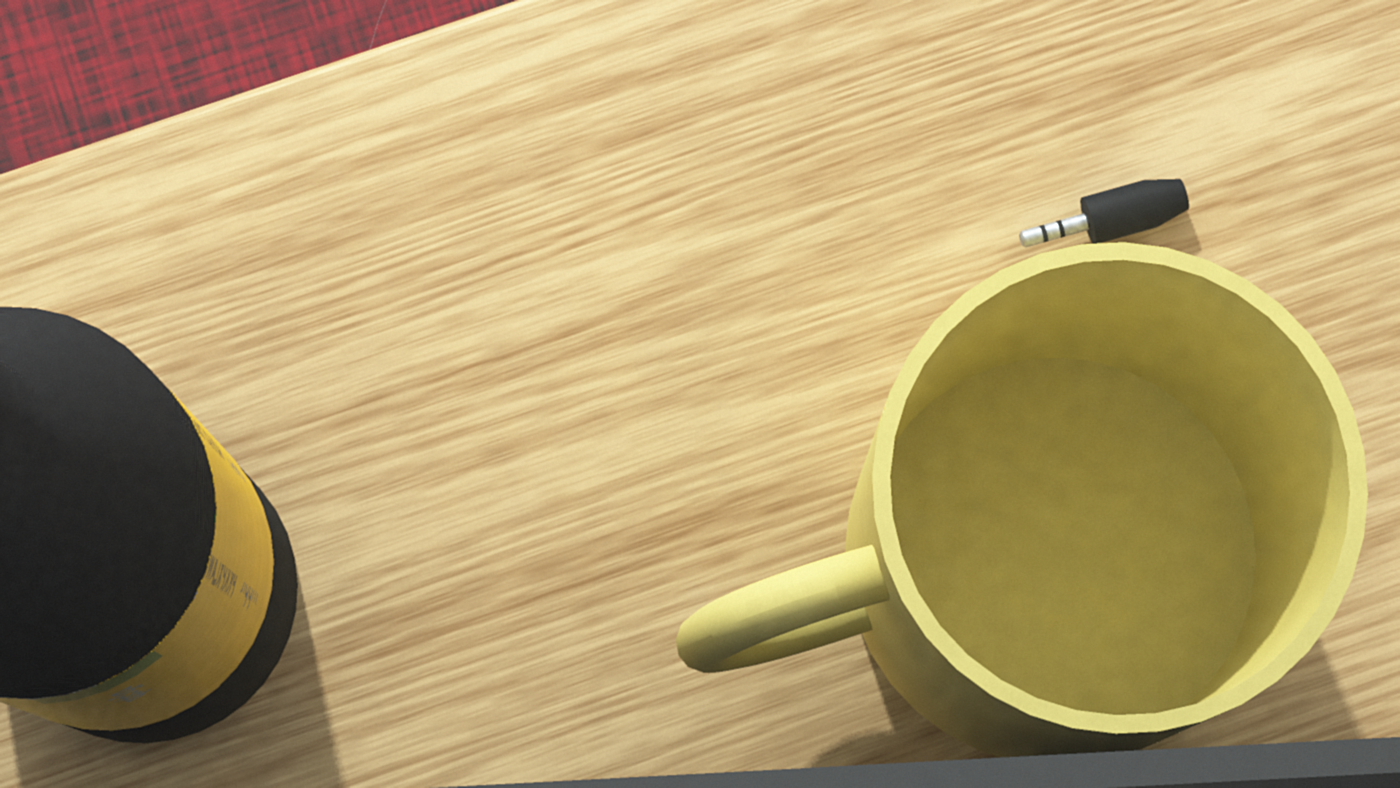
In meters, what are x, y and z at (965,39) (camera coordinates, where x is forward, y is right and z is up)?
(0.674, 0.054, 0.072)

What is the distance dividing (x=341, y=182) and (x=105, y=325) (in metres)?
0.055

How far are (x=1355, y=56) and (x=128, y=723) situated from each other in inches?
10.95

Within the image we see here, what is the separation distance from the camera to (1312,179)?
0.669 m

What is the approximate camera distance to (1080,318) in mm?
618

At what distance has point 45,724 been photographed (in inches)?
25.59

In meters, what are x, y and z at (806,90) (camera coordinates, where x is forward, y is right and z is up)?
(0.672, 0.022, 0.061)

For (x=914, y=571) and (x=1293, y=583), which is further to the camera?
(x=914, y=571)

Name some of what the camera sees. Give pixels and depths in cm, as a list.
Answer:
- plug (1117, 212): 65.8 cm

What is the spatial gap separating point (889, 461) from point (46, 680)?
14.4 cm

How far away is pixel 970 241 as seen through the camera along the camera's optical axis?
0.667 meters

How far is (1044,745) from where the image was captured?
0.599m

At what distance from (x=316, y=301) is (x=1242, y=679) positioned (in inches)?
8.08

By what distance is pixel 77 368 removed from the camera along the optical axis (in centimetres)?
50.0

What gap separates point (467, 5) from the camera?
151.5cm

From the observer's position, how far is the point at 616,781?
430 millimetres

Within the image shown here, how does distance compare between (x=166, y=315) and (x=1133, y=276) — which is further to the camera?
(x=166, y=315)

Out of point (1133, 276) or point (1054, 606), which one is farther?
point (1054, 606)
